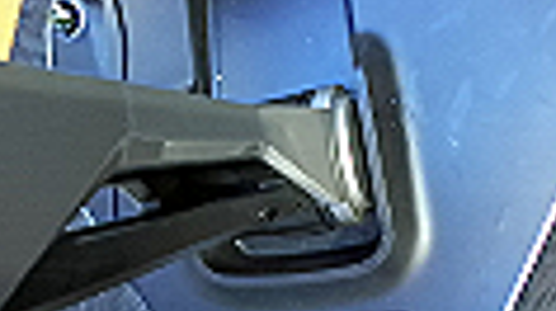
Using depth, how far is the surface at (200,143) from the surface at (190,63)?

0.309 meters.

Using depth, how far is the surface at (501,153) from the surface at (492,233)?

0.070 meters.

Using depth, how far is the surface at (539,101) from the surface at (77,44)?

0.537 meters.

